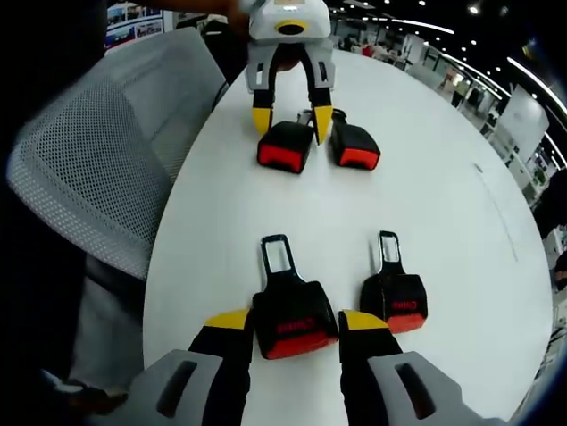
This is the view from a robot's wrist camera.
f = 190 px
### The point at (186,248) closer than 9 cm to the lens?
No.

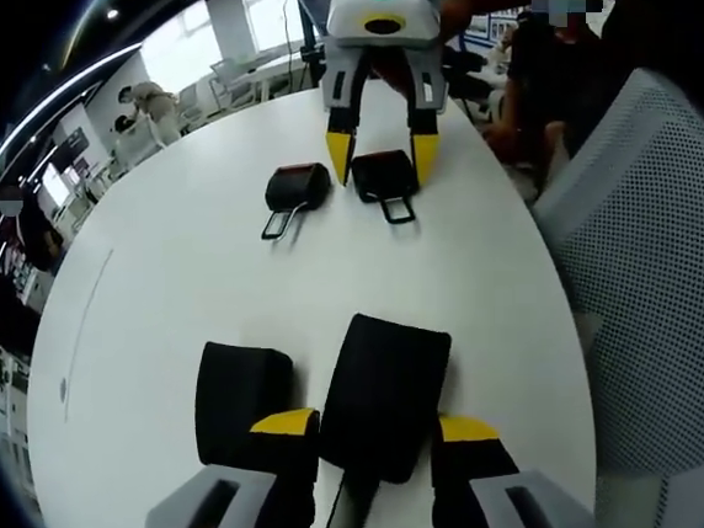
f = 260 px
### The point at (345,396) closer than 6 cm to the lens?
No.

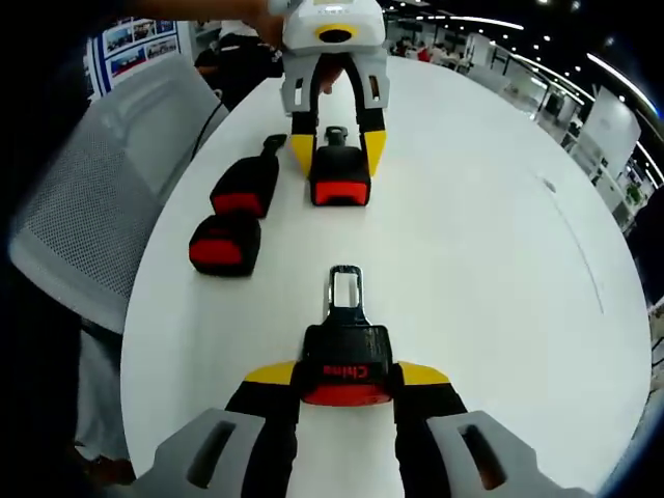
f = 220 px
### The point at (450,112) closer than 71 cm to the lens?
Yes.

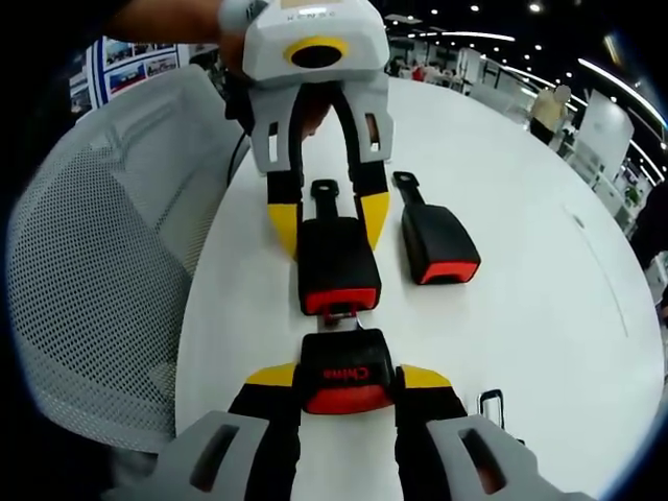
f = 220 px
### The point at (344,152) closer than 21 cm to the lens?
No.

